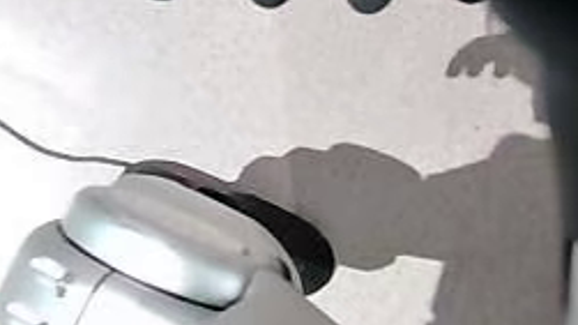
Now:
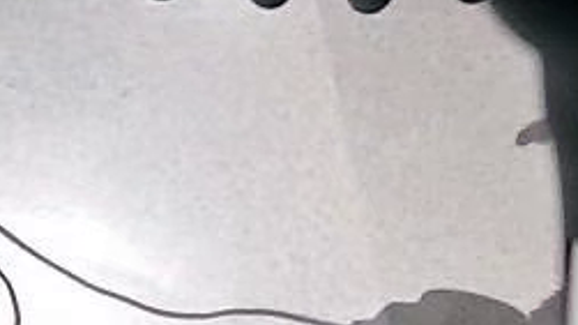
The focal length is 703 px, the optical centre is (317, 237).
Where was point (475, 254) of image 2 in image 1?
[379, 111]
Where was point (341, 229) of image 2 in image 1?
[256, 68]
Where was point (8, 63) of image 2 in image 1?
out of view
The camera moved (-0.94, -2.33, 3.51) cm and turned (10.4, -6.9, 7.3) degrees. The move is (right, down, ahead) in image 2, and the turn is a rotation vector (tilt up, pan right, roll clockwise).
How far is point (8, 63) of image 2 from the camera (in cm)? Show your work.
In image 1: out of view, so can't triangulate
Depth ≈ 64.0 cm
